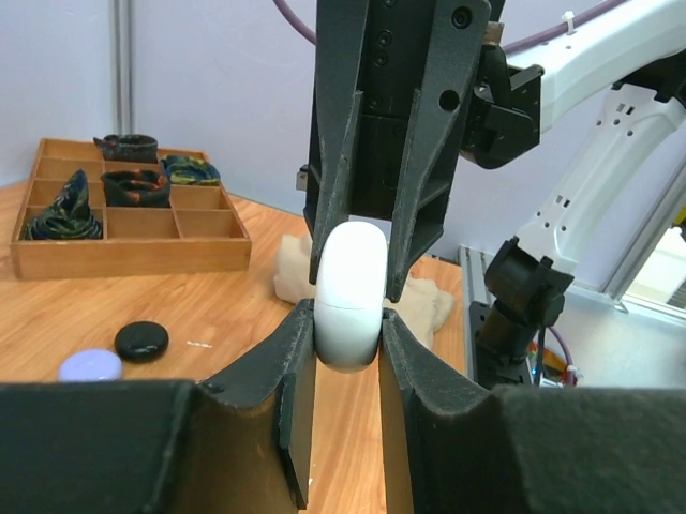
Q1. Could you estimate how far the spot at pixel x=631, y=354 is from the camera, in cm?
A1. ~63.2 cm

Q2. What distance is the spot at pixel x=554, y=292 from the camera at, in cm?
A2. ~46.4 cm

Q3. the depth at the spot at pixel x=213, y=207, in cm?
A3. ~68.6 cm

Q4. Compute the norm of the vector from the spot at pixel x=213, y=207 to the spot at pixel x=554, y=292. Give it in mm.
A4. ~518 mm

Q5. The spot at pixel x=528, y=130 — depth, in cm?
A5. ~28.7 cm

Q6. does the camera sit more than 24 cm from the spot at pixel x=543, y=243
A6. yes

